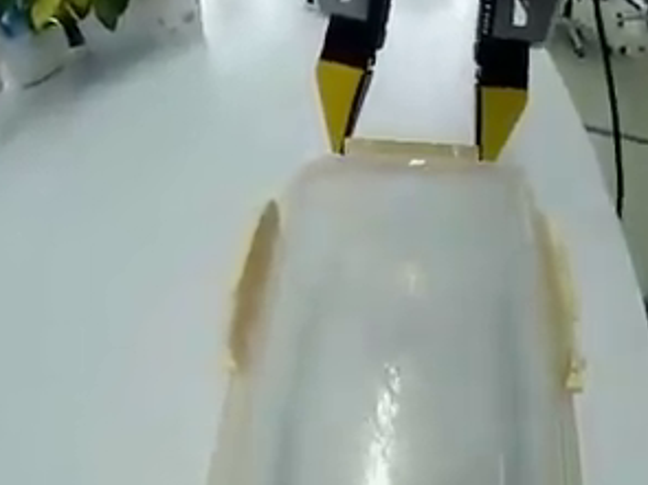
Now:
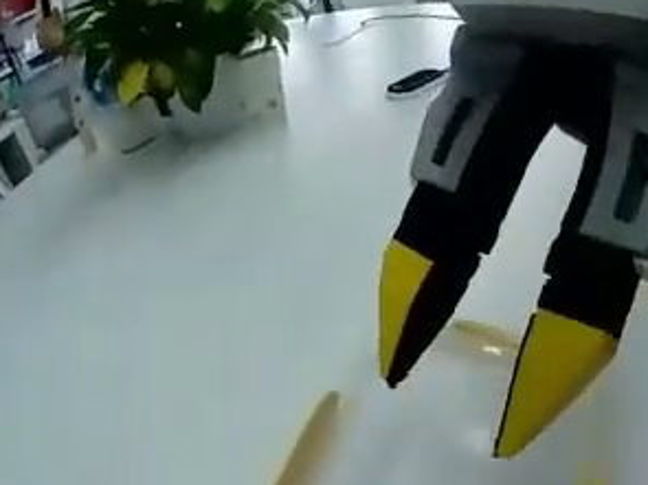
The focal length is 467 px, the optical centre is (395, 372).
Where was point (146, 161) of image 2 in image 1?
[53, 91]
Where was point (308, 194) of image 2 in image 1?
[232, 93]
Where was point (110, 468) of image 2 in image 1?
[42, 384]
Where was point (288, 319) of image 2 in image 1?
[223, 203]
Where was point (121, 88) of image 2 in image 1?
[36, 11]
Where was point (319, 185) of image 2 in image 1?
[243, 84]
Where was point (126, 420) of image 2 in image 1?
[54, 330]
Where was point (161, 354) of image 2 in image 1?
[87, 257]
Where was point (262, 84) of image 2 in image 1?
out of view
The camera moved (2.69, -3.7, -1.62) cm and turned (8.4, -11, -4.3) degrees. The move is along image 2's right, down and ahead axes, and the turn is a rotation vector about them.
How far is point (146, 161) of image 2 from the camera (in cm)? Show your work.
Same point in image 1: (53, 91)
Lens distortion: too large to triangulate
Depth ~ 60.3 cm
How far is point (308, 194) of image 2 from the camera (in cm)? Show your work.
Same point in image 1: (232, 93)
Lens distortion: too large to triangulate
Depth ~ 44.1 cm
